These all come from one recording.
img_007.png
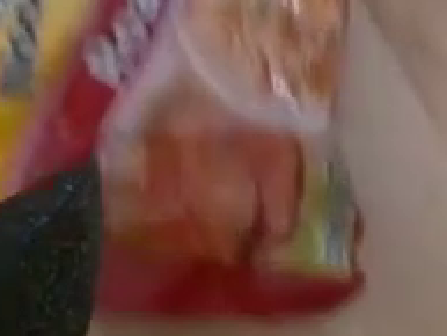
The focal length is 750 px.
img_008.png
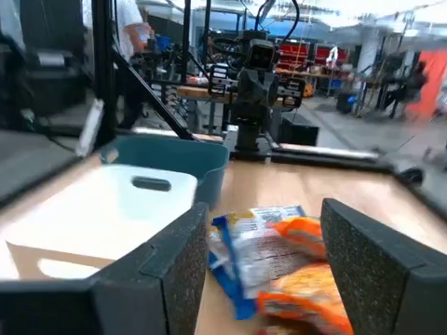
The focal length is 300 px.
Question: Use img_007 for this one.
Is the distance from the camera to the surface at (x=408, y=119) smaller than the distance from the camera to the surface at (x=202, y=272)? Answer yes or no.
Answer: no

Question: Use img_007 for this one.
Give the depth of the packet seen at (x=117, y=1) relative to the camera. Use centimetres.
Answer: 15.0 cm

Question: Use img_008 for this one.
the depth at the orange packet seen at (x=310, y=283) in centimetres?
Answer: 25.8 cm

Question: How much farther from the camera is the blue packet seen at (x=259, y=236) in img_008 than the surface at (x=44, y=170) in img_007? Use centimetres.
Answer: 16.6 cm

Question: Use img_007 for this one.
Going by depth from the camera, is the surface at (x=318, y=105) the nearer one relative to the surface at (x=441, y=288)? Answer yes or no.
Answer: yes

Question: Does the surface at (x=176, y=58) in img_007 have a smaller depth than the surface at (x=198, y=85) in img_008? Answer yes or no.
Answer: yes

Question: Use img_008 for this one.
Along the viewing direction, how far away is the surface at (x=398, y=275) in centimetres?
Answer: 6.1 cm

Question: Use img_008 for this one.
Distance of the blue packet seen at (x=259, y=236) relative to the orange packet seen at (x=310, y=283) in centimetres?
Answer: 7.2 cm

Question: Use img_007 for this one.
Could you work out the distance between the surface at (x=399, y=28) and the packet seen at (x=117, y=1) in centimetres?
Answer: 7.5 cm

